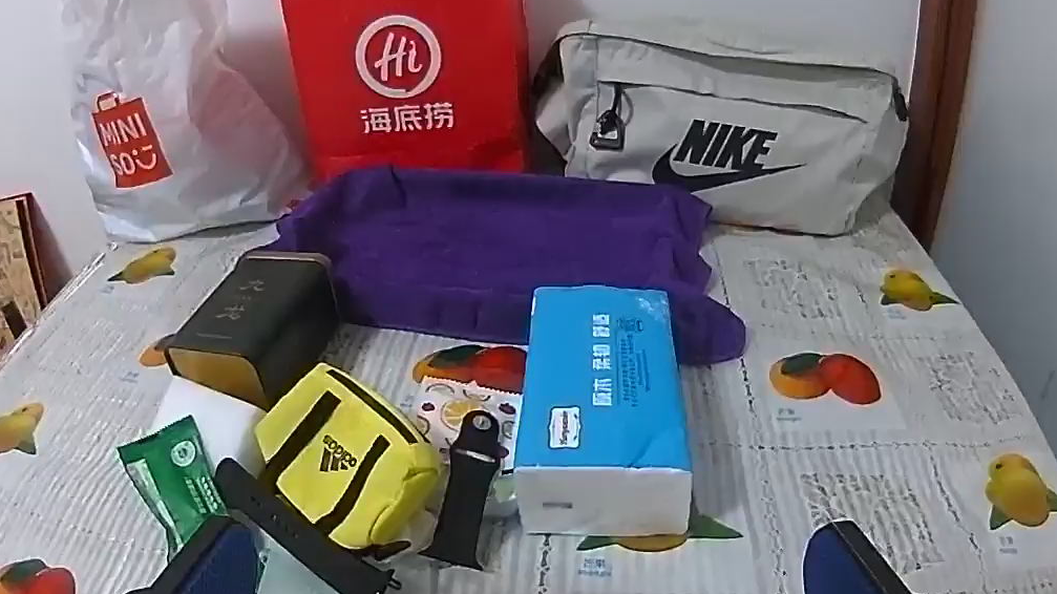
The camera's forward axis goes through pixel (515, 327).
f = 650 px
Relative to the camera, where is the green sachet? Axes are x right, y down, z forward; units are centimetres.
Answer:
[-22.0, 7.6, 33.7]
Taking the camera as the origin, where is the blue tissue pack? Express it as x, y, z in centimetres along x right, y down, z forward.
Answer:
[3.5, 4.5, 31.9]
